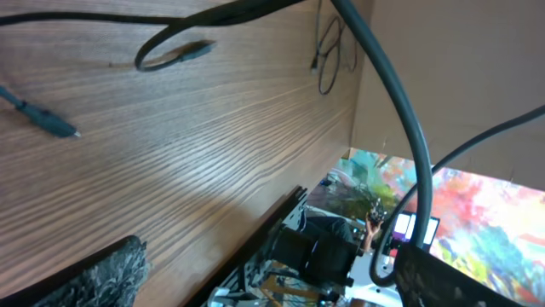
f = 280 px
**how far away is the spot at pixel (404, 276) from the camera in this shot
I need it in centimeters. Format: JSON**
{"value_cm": 9.0}

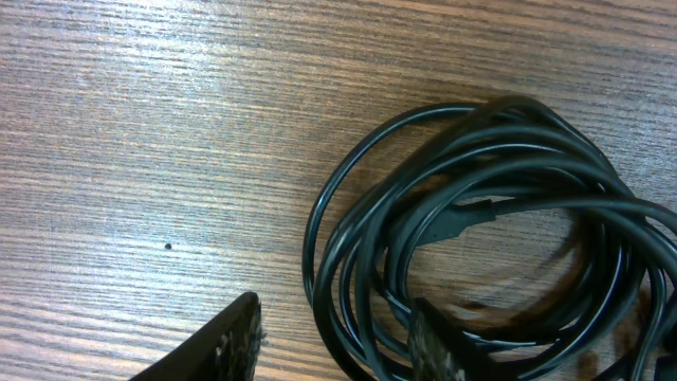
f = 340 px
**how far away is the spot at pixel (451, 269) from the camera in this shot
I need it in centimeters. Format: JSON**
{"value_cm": 12.2}

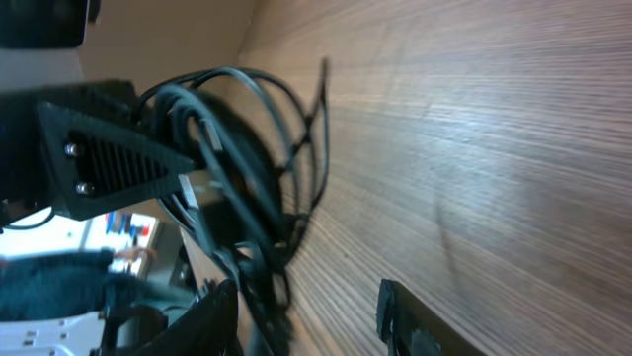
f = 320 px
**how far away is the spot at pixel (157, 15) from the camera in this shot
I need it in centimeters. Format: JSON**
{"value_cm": 77.4}

